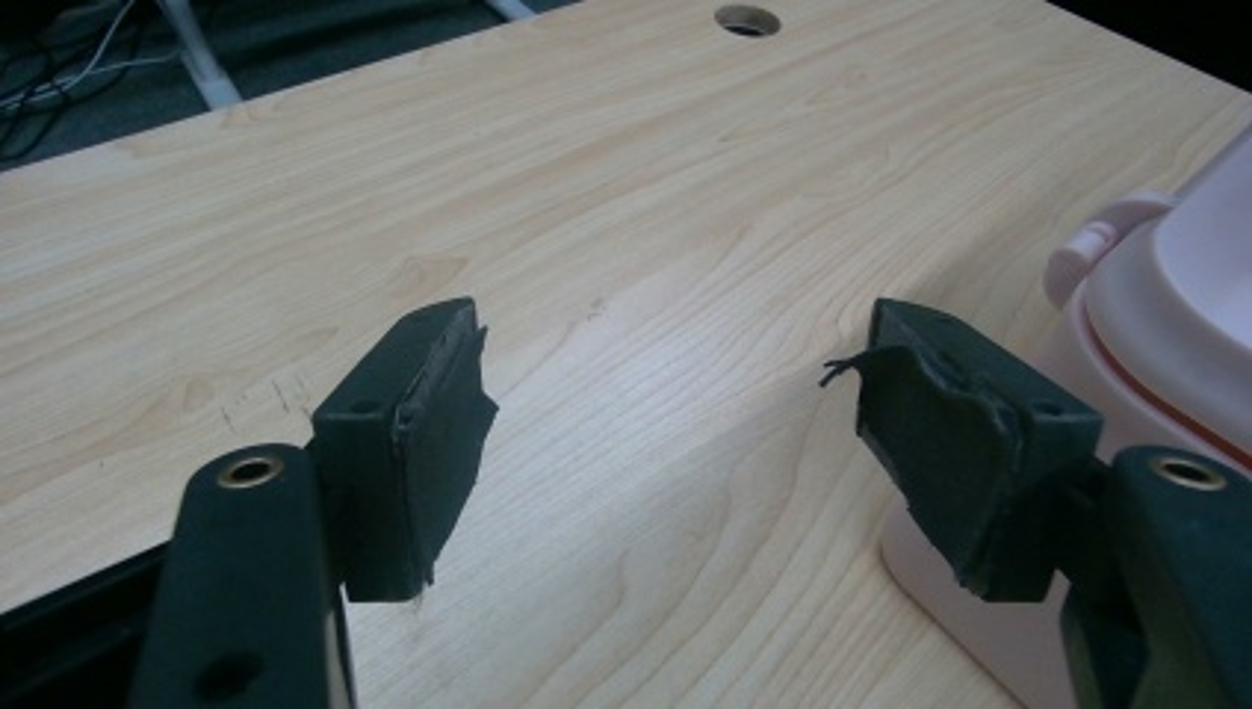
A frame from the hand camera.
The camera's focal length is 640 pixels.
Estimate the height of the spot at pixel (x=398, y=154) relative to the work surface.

0.0cm

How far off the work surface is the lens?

22.4cm

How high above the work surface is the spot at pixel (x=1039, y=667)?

2.7cm

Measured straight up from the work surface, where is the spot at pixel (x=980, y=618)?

2.3cm

